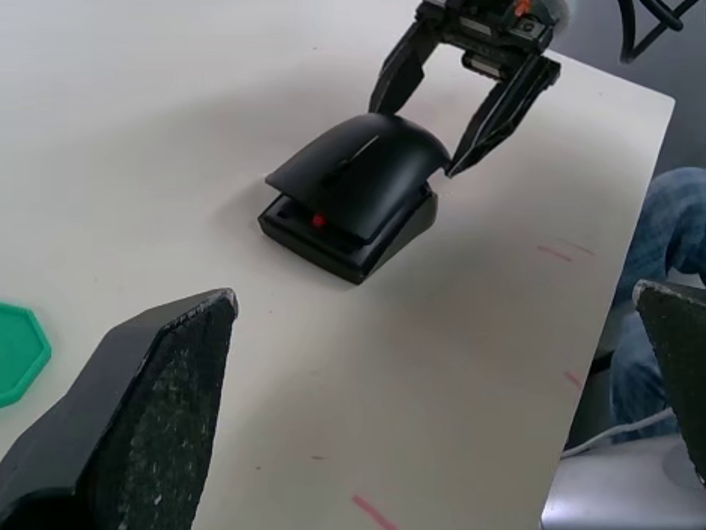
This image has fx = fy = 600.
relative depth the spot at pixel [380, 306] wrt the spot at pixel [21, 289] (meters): 0.04
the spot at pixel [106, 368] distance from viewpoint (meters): 0.07
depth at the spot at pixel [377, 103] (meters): 0.34
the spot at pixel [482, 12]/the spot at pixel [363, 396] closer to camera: spot at pixel [363, 396]
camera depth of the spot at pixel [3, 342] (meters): 0.19
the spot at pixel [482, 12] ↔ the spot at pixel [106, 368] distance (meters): 0.28
